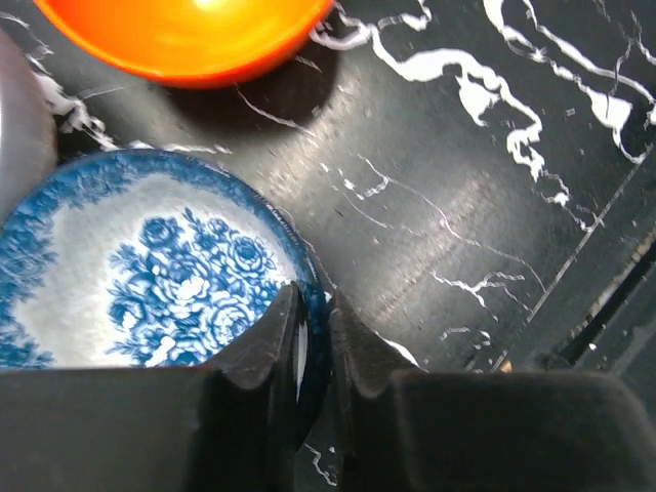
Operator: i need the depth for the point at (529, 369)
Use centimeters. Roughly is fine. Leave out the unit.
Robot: 18
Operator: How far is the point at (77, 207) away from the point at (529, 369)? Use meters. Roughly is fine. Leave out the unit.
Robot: 0.20
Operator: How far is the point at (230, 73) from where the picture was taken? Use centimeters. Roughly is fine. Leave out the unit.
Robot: 13
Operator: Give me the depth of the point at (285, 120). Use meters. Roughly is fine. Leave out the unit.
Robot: 0.18
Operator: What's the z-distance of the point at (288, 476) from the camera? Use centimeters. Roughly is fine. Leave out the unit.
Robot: 10
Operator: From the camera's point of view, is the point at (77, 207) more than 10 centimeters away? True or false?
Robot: true
